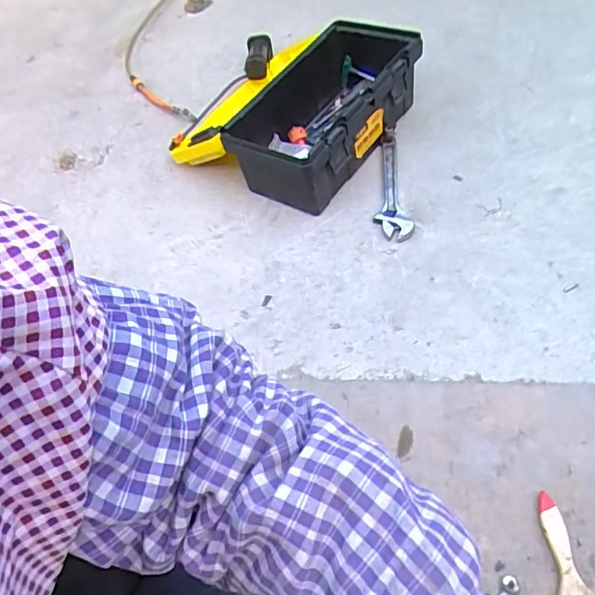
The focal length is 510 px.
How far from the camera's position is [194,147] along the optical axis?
108.8cm

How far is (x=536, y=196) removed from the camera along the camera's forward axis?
0.997 meters

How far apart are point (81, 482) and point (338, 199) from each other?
3.032 feet

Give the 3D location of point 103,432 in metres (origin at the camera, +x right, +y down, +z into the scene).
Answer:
(-0.088, 0.061, 0.230)

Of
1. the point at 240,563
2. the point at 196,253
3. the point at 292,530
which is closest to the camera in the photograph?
the point at 292,530

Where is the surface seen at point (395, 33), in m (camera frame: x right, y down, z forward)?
(0.217, -0.585, 1.122)

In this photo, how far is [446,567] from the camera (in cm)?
23.4

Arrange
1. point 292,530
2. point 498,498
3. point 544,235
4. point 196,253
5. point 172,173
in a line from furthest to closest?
point 172,173
point 196,253
point 544,235
point 498,498
point 292,530

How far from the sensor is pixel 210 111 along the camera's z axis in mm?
1291

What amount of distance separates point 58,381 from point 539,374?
75.0cm

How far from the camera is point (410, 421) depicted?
742mm

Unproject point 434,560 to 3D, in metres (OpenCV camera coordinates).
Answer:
(0.063, 0.122, 0.235)

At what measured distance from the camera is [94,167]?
1.277 meters

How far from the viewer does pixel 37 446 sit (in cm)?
20.0

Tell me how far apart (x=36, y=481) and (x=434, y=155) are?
1.065 metres

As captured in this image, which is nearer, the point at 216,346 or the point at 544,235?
the point at 216,346

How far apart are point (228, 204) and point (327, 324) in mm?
378

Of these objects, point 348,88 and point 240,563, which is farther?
point 348,88

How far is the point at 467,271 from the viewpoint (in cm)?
92.0

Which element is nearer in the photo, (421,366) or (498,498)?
(498,498)

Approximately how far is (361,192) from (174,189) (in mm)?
428

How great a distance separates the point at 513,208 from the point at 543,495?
55.8cm

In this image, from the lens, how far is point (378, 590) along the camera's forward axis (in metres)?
0.238
